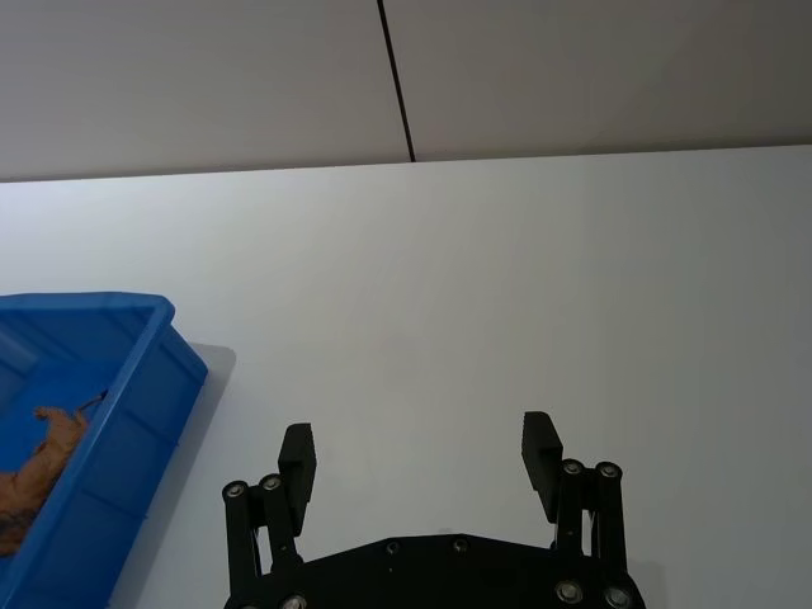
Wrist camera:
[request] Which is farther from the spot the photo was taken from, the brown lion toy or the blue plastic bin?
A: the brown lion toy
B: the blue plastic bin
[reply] B
